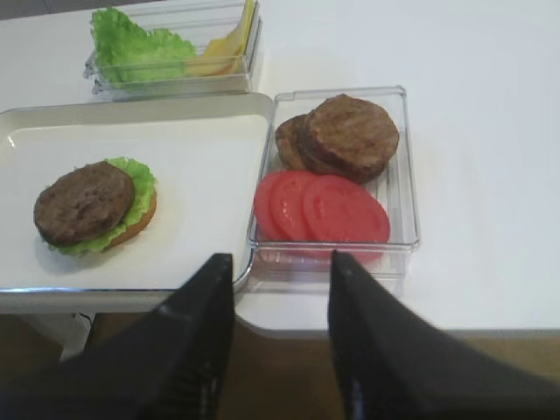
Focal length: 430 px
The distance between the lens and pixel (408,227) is 373 millimeters.
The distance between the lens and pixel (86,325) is 1282 millimeters.
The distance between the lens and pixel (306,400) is 1113 millimeters.
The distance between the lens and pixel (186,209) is 430 millimeters.
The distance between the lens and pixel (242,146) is 478 millimeters.
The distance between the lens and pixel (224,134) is 496 millimeters.
